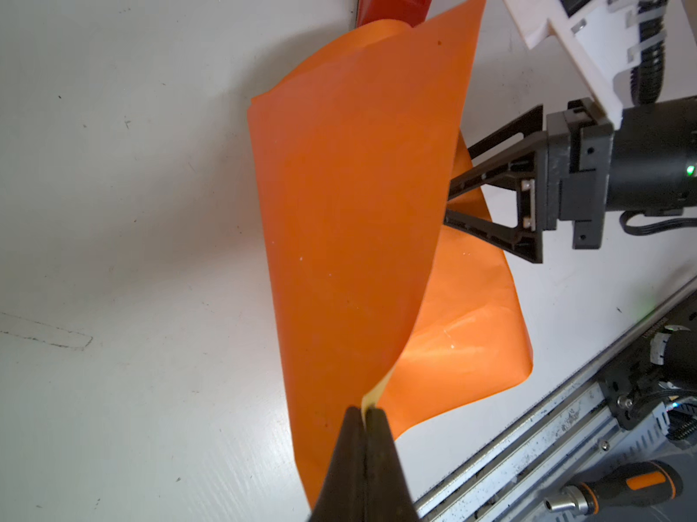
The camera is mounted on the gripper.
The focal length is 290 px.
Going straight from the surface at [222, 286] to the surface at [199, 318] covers 0.030 m.
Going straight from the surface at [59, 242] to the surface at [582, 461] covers 0.525 m.
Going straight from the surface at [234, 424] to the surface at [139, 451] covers 0.070 m.
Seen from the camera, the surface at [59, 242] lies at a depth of 0.233 m.
